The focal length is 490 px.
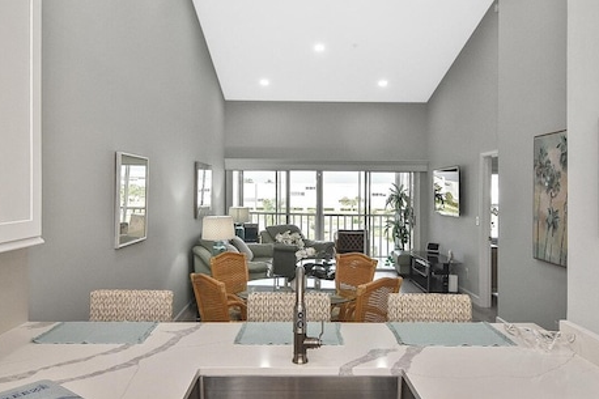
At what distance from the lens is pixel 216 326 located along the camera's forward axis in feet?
7.45

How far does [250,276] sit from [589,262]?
210 inches

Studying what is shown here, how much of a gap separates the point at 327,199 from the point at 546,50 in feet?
19.4

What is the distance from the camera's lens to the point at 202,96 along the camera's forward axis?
6.92 meters

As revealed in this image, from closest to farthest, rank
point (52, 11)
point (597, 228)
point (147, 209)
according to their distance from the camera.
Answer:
1. point (597, 228)
2. point (52, 11)
3. point (147, 209)

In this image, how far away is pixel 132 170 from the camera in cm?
405

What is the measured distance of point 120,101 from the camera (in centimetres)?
384

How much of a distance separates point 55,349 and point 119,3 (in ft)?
9.04

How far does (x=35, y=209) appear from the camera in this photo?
1.90 metres

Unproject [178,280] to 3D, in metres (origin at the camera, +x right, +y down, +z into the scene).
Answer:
(-1.32, 0.89, 5.61)

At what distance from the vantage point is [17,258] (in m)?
2.32

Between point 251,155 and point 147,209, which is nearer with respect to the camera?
point 147,209

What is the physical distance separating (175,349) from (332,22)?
5.27m

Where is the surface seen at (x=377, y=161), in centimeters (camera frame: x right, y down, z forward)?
(141, -69, 877)

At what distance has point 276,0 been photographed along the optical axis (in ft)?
19.2

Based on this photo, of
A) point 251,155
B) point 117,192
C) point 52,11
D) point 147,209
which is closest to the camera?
point 52,11

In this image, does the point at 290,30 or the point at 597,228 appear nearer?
the point at 597,228

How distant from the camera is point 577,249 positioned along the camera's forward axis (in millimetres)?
1818

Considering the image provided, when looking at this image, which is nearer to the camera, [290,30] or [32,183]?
[32,183]

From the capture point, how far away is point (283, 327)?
2.18 meters

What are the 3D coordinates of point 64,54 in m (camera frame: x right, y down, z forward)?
(-1.34, -0.84, 2.93)

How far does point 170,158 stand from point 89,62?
6.88ft

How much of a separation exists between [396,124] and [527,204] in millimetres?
4909
